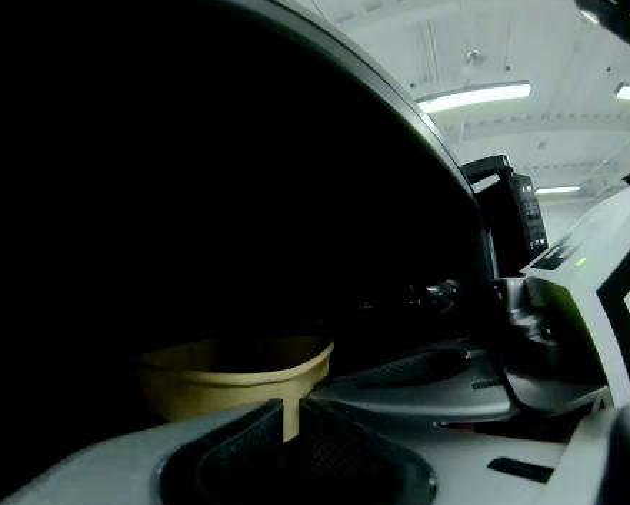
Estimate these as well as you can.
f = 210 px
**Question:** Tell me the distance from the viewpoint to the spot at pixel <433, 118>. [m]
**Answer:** approximately 2.47 m

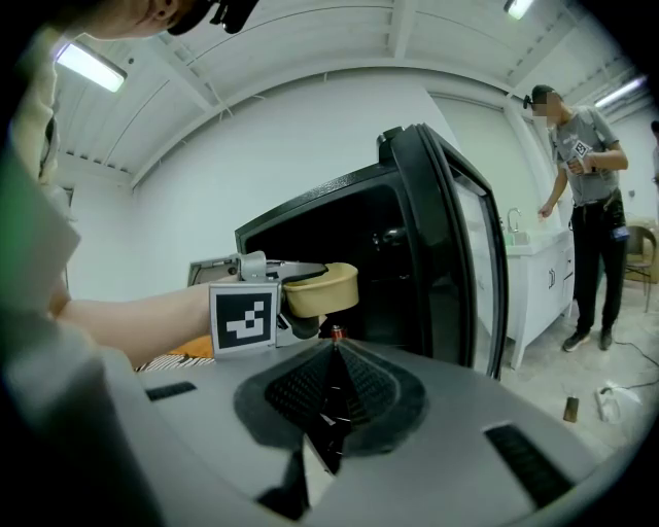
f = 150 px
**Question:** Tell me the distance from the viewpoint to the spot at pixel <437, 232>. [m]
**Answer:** approximately 0.13 m

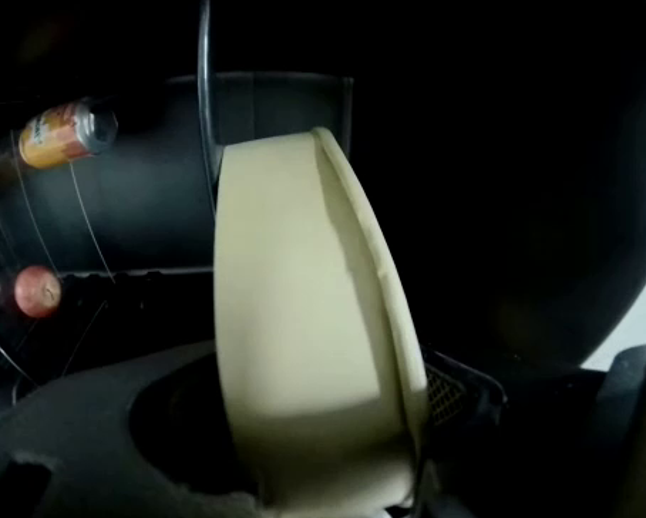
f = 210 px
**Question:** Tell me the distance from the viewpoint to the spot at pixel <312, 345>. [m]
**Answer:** approximately 0.08 m

